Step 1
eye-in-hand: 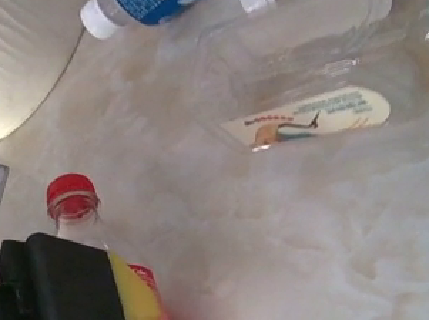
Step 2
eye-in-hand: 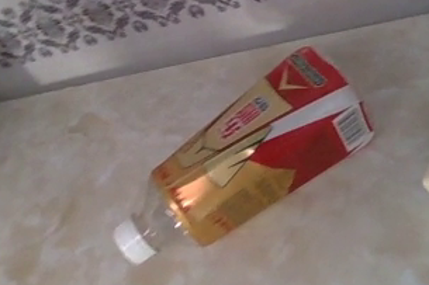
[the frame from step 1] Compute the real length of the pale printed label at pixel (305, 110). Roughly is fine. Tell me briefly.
8 cm or so.
